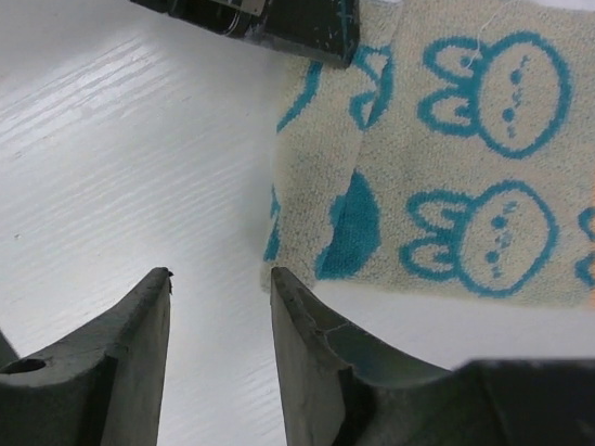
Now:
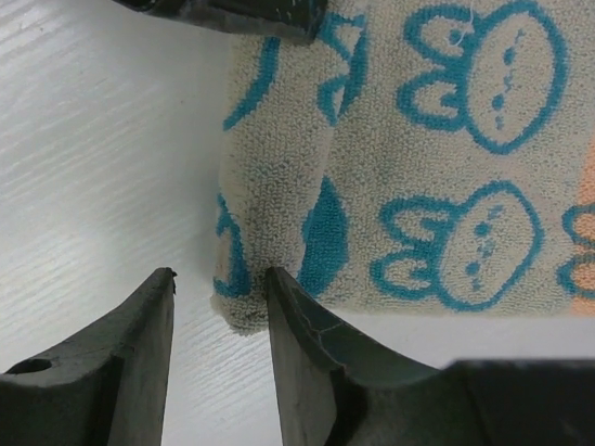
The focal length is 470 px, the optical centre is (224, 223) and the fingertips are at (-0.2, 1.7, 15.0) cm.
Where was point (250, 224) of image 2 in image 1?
[287, 202]
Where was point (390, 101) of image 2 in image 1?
[412, 112]
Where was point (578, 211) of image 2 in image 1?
[593, 211]
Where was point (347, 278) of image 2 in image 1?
[380, 259]
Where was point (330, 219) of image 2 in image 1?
[364, 210]
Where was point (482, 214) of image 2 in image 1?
[498, 208]
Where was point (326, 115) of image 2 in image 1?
[356, 120]
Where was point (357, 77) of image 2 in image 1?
[385, 94]
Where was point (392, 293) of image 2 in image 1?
[419, 274]
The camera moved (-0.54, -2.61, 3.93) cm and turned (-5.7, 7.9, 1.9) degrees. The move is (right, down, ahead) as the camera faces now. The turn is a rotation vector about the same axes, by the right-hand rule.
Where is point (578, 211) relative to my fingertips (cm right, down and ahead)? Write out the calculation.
Match in image 1: (593, 211)
Lens distortion: small
Corrected for the turn = (593, 211) rotated by (5.7, -7.9, -1.9) degrees = (499, 157)
Shift in x = 499 - 578 = -79 px
Pixels from centre = 499 - 224 = 275 px
Depth = (focal length · move right - pixels from centre · move ahead) / shift = (470 · (-0.54) - 275 · 3.93) / (-79) = (-253.8 - 1080.75) / (-79) = -1334.55 / (-79) = 16.9 cm
Right of the camera ≈ 12.9 cm
Down from the camera ≈ -0.4 cm
Offset = (right, down, depth) - fingertips = (12.9, -0.4, 16.9) - (-0.2, 1.7, 15.0) = (13.1, -2.1, 1.9) cm
Between the fingers? no
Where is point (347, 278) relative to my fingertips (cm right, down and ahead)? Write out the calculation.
Match in image 1: (380, 259)
Lens distortion: small
Corrected for the turn = (380, 259) rotated by (5.7, -7.9, -1.9) degrees = (311, 208)
Shift in y = 208 - 278 = -70 px
Pixels from centre = 208 - 223 = -15 px
Depth = (focal length · move down - pixels from centre · move ahead) / shift = (470 · (-2.61) - (-15) · 3.93) / (-70) = (-1226.7 - (-58.95)) / (-70) = -1167.75 / (-70) = 16.7 cm
Right of the camera = (x - centre x) · depth / focal length = (347 - 224) · 16.7 / 470 = 4.4 cm
Down from the camera = (y - centre y) · depth / focal length = (278 - 223) · 16.7 / 470 = 2.0 cm
Offset = (right, down, depth) - fingertips = (4.4, 2.0, 16.7) - (-0.2, 1.7, 15.0) = (4.6, 0.3, 1.7) cm
Between the fingers? maybe
